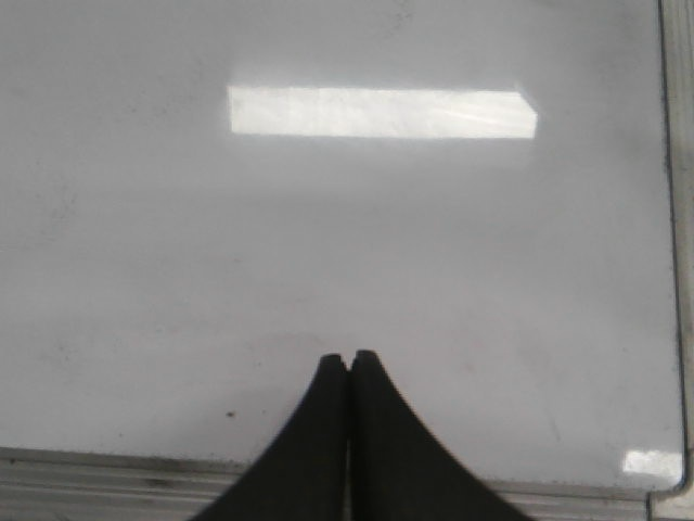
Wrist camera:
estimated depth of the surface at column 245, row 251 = 15.7 cm
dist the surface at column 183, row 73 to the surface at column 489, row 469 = 14.5 cm
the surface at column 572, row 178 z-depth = 15.7 cm
